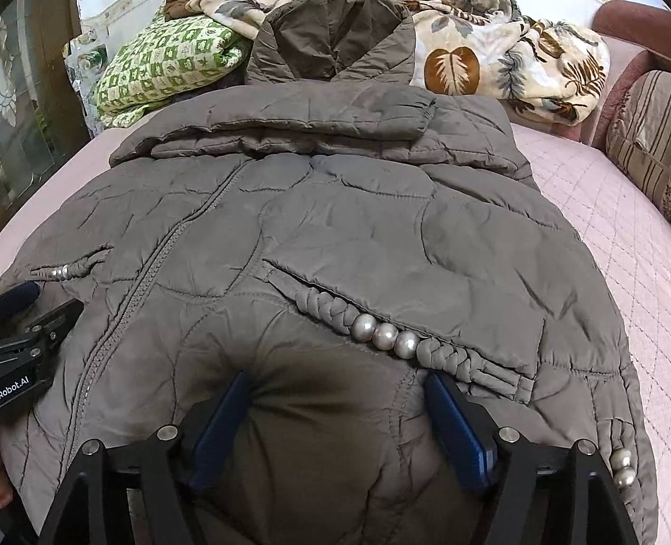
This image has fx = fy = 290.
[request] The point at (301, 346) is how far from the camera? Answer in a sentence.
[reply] Seen from the camera, the point at (301, 346) lies at a depth of 11.0 centimetres.
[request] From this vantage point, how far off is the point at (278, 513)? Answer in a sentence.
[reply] From the lens, the point at (278, 513) is about 6.8 centimetres away.
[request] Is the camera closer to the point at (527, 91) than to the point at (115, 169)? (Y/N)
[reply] N
